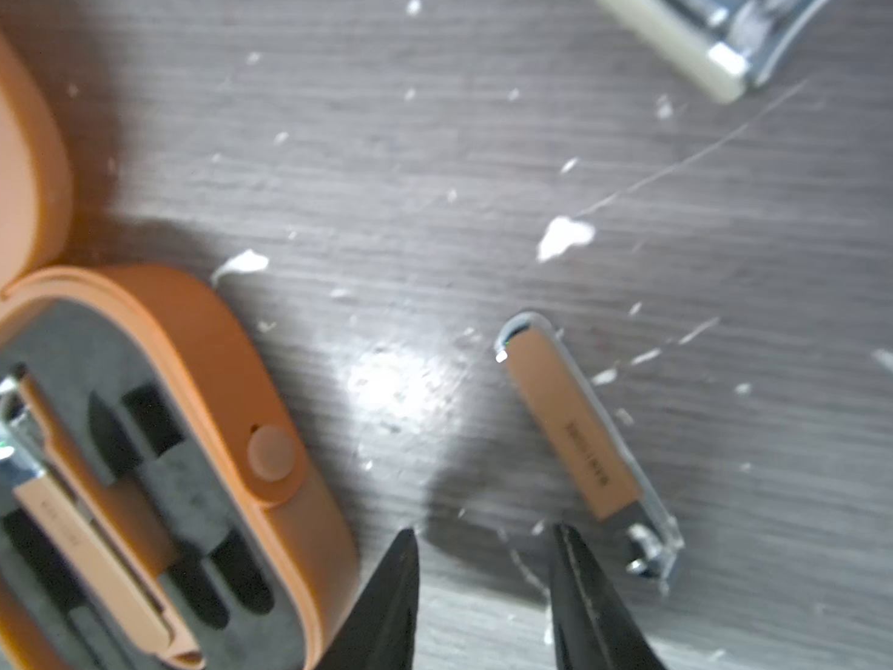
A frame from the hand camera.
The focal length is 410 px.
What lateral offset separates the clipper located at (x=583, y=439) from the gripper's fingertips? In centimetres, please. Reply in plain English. To be in line with the clipper located at (x=583, y=439), the fingertips should slide 1.7 centimetres right.
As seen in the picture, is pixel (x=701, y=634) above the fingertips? No.
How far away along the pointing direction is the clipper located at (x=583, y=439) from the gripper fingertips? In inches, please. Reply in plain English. The along-axis distance from the fingertips to the clipper located at (x=583, y=439) works out to 0.2 inches.
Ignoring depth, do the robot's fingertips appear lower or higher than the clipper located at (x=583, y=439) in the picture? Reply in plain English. The robot's fingertips are lower in the picture.
